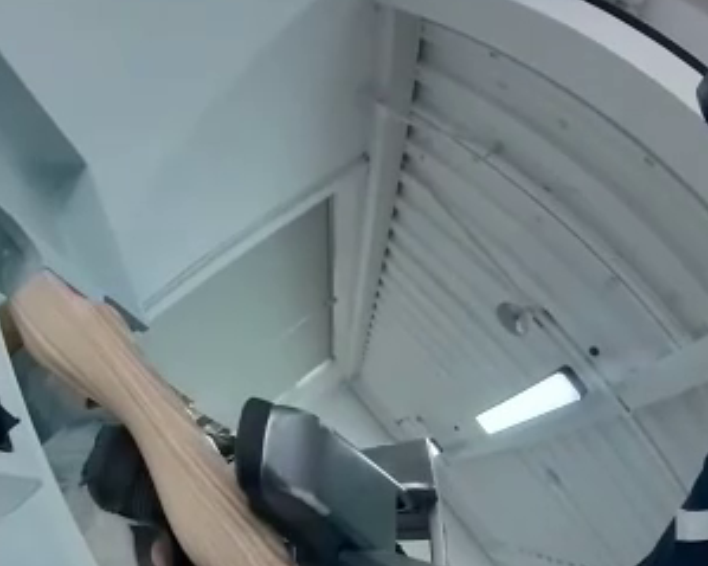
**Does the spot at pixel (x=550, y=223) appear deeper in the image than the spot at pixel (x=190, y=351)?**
No.

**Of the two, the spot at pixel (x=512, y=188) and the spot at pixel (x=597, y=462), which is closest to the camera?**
spot at pixel (x=512, y=188)

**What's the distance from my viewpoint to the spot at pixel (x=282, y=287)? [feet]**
9.6

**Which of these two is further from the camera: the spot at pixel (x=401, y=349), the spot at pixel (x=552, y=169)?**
spot at pixel (x=401, y=349)

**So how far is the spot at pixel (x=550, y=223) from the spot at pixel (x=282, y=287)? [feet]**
6.4

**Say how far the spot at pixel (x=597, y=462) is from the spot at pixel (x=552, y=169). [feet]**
6.7

